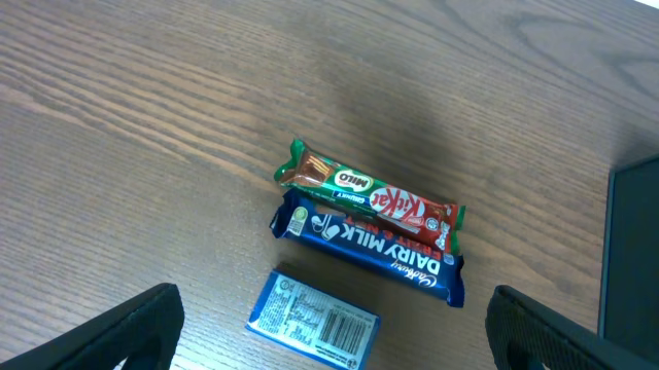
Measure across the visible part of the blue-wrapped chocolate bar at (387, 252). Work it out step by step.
Real size ≈ 13.7 cm
Edge pixels: (278, 210), (462, 282)
Apparent size = √((462 − 278)² + (282 − 210)²) = 198 px
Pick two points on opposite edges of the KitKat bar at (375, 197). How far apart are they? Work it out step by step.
Real size ≈ 13.2 cm
Edge pixels: (288, 162), (456, 230)
Apparent size = √((456 − 288)² + (230 − 162)²) = 181 px
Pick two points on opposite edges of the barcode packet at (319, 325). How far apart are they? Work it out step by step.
Real size ≈ 7.5 cm
Edge pixels: (259, 299), (370, 348)
Apparent size = √((370 − 259)² + (348 − 299)²) = 121 px
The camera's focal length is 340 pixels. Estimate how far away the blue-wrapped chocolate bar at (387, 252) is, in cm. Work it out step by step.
Distance = focal length × real size ÷ apparent size = 340 × 13.7 ÷ 198 = 23.5 cm
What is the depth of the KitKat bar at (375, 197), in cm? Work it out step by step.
Distance = focal length × real size ÷ apparent size = 340 × 13.2 ÷ 181 = 24.8 cm
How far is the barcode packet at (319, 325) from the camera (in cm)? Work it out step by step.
Distance = focal length × real size ÷ apparent size = 340 × 7.5 ÷ 121 = 21.1 cm
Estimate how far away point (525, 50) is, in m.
0.33
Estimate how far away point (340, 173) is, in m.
0.24
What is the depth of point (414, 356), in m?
0.23
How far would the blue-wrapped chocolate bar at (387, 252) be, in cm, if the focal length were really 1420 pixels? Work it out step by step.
Distance = focal length × real size ÷ apparent size = 1420 × 13.7 ÷ 198 = 98.3 cm
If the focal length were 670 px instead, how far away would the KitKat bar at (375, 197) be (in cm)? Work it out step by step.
Distance = focal length × real size ÷ apparent size = 670 × 13.2 ÷ 181 = 48.9 cm
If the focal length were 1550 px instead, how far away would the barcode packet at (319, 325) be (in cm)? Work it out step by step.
Distance = focal length × real size ÷ apparent size = 1550 × 7.5 ÷ 121 = 96.1 cm
